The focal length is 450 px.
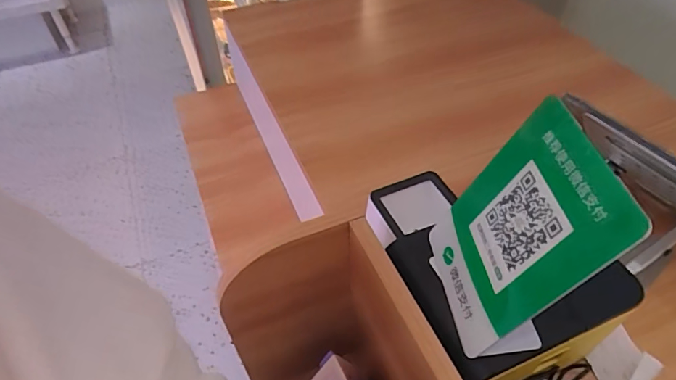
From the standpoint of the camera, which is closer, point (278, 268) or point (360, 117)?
point (278, 268)

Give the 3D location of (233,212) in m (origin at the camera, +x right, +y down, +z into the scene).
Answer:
(-0.195, 0.042, 0.831)

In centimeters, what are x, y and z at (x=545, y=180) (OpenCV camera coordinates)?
(13.5, -0.6, 29.2)

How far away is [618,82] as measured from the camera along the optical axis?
29.73 inches

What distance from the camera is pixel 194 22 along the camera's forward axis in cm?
102.3

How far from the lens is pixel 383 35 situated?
868 millimetres

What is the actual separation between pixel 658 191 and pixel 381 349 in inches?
14.71

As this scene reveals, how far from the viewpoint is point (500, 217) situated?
322 mm

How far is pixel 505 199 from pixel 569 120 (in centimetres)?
7.0

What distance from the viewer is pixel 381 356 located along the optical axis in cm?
47.2

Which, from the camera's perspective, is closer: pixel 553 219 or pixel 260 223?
pixel 553 219

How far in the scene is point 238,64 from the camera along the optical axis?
909 mm

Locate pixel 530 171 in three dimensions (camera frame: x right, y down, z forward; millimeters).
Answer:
(130, -12, 301)

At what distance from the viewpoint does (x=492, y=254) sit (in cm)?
32.1

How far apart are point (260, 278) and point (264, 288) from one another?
20 mm

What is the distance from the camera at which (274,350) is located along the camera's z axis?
20.05 inches

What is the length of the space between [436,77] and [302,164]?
1.014 ft

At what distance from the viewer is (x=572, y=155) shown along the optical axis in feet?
0.89

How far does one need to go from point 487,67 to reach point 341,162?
1.157 feet

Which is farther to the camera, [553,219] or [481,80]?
[481,80]

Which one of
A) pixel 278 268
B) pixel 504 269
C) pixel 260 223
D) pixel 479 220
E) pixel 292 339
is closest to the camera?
pixel 504 269

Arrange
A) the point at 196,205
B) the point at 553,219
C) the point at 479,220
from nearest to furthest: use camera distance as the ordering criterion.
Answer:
1. the point at 553,219
2. the point at 479,220
3. the point at 196,205

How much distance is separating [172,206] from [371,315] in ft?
4.94
